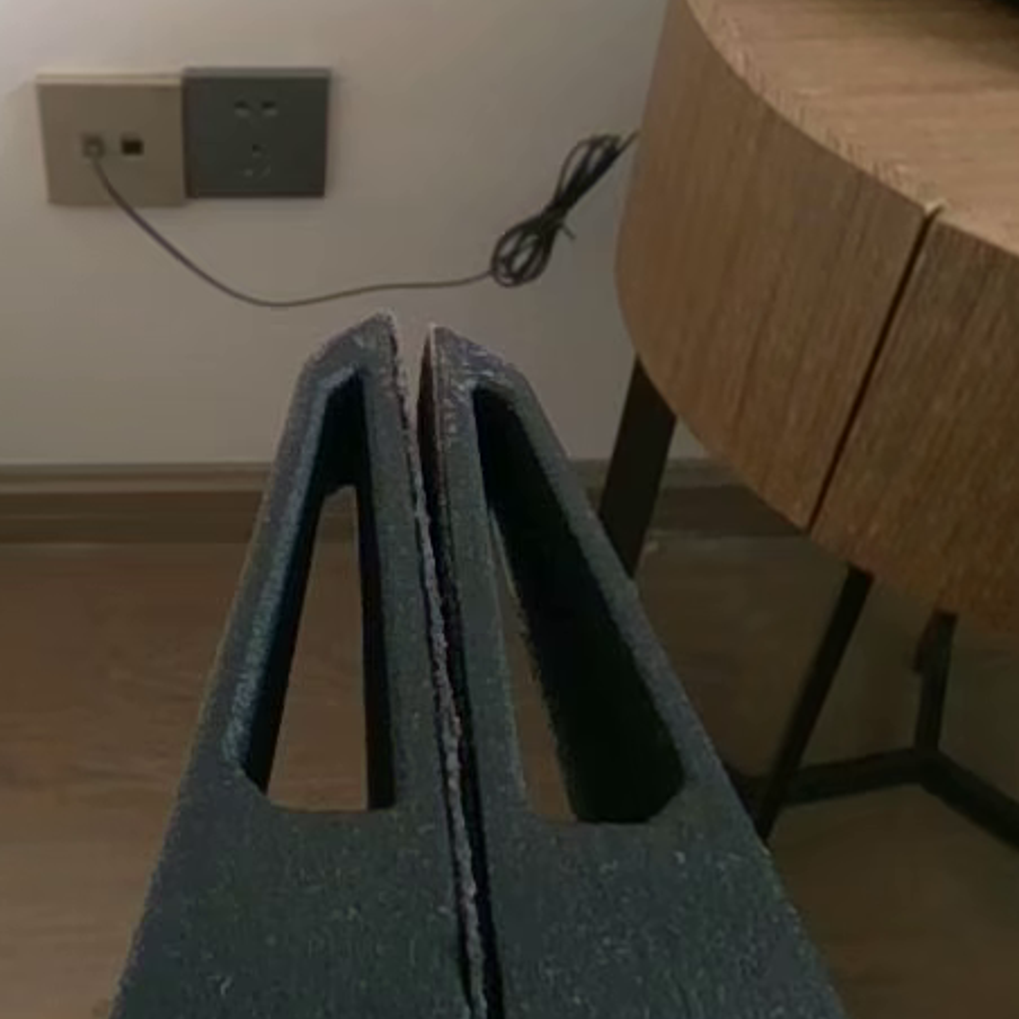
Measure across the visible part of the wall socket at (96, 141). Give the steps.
Physical size ≈ 8.8 cm
Edge pixels: (44, 142), (184, 140)
Size in pixels = √((184 − 44)² + (142 − 140)²) = 140 px
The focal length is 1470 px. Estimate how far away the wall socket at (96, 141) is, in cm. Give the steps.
Depth = focal length × physical size ÷ size in pixels = 1470 × 8.8 ÷ 140 = 92.4 cm
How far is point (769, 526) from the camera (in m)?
1.151
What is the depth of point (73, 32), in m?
0.872
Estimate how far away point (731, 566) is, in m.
1.139
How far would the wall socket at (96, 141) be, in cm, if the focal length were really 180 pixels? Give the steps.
Depth = focal length × physical size ÷ size in pixels = 180 × 8.8 ÷ 140 = 11.3 cm
